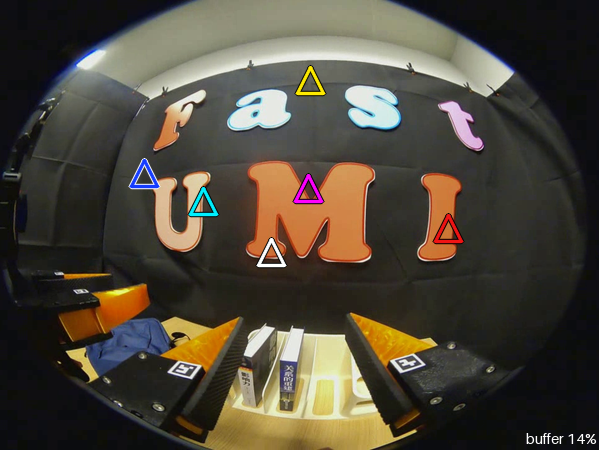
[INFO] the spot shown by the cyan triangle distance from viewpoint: 578 millimeters
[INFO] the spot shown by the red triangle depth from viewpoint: 478 millimeters
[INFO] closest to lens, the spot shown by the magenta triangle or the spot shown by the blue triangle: The spot shown by the magenta triangle
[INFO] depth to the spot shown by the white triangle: 553 millimeters
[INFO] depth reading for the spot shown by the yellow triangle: 555 millimeters
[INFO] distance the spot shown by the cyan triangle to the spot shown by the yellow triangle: 635 millimeters
